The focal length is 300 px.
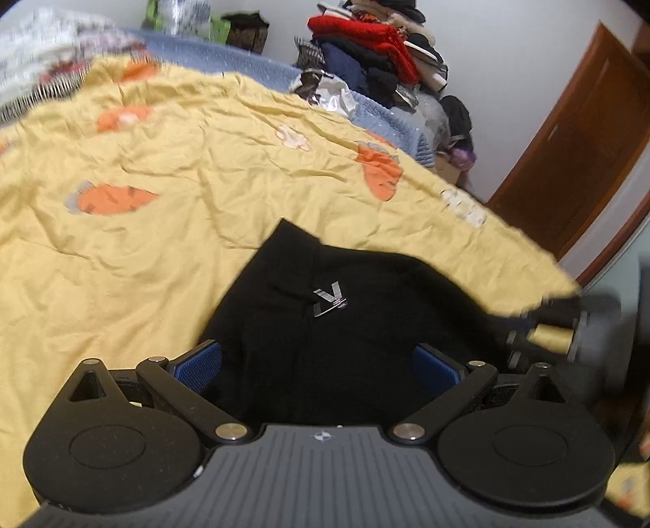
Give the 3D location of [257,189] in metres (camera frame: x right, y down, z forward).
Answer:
(-0.072, -0.092, 0.323)

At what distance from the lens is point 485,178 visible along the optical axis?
2.171 m

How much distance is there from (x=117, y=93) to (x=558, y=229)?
2962 millimetres

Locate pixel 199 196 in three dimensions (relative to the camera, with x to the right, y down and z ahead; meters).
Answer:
(-0.125, -0.078, 0.288)

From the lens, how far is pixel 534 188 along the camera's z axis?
1.983 m

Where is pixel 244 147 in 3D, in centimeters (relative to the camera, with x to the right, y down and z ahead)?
(-10.5, -17.0, 37.8)

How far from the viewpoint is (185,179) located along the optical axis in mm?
298

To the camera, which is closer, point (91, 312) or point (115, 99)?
point (91, 312)

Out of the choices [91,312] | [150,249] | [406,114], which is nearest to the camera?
[91,312]

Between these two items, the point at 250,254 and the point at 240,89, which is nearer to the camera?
the point at 250,254

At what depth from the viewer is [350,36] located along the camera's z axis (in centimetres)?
134.7

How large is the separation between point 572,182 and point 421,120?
148.2cm

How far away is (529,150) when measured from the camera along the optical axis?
1.851 meters

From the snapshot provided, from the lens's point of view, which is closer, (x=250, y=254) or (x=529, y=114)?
(x=250, y=254)

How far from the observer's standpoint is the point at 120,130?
1.022 ft

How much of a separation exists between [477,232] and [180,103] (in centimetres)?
56.0

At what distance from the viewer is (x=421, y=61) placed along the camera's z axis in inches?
59.12

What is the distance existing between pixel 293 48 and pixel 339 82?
1.977 meters

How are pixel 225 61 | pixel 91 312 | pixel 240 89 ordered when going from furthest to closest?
pixel 225 61 → pixel 240 89 → pixel 91 312

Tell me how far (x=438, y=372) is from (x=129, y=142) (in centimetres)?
40.1

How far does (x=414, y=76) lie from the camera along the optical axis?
5.055ft

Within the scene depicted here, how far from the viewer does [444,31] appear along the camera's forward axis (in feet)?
5.276

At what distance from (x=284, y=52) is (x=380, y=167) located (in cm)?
239.8
